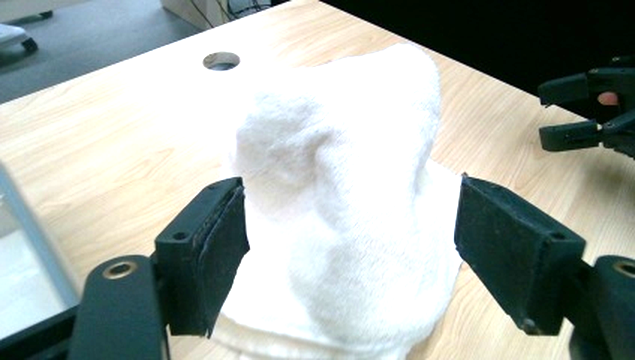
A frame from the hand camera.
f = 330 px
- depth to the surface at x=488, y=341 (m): 0.23
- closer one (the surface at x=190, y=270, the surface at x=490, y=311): surface at x=190, y=270
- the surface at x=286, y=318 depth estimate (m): 0.20
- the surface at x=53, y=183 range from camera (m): 0.29
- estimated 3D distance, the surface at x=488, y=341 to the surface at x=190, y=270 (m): 0.24
